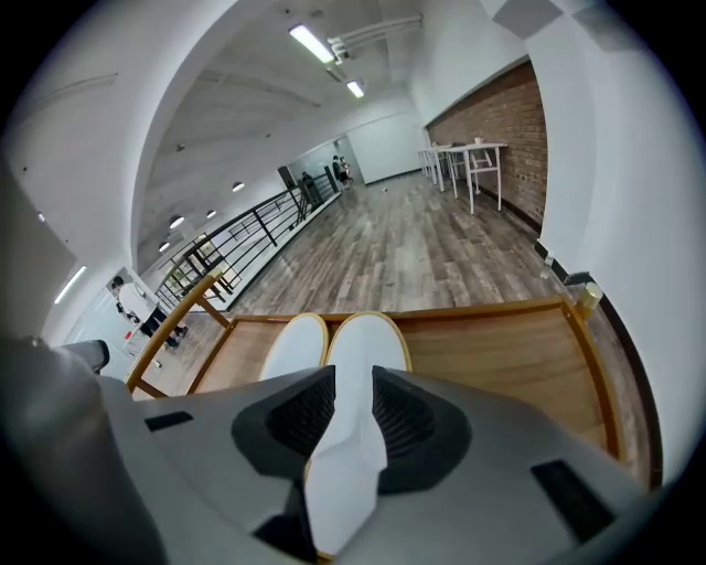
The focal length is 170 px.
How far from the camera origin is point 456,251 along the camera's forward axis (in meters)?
1.266

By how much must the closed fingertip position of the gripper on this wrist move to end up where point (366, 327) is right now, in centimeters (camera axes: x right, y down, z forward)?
(2.7, -0.4, 9.8)

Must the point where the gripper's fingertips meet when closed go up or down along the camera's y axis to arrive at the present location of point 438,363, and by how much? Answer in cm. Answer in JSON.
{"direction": "down", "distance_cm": 2.9}

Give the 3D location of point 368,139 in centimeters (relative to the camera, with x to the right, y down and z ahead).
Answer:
(57.9, -467.5, 423.8)

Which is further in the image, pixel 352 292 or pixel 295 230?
pixel 295 230

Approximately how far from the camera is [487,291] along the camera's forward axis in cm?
87.7

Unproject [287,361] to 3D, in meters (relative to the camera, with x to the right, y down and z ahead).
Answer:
(-0.093, 0.109, 0.226)

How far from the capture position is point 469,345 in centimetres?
15.8

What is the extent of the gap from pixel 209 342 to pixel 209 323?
611 millimetres

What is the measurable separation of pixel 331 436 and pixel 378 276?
1332mm

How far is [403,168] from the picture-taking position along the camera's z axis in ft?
15.242

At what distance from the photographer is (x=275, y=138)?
4004 millimetres

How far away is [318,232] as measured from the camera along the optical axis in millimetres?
3164

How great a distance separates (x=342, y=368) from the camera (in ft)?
0.579

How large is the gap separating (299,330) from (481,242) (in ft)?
5.324

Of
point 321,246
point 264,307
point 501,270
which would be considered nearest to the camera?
point 501,270

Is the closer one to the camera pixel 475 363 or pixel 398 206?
pixel 475 363

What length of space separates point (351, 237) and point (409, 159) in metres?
4.406

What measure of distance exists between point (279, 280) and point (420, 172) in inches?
212.99

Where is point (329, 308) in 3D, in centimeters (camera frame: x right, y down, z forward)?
(-17.5, 17.1, 135.5)

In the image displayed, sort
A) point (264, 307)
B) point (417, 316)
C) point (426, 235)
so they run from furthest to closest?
point (264, 307) > point (426, 235) > point (417, 316)

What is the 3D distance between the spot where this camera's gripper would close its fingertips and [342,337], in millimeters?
103

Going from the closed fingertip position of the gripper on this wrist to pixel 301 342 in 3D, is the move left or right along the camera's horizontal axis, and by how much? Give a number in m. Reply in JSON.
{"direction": "left", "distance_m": 0.067}

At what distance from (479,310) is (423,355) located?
90 millimetres

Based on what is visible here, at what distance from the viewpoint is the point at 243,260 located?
2.834 m

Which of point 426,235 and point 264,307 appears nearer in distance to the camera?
point 426,235

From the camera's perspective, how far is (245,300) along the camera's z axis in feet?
7.129
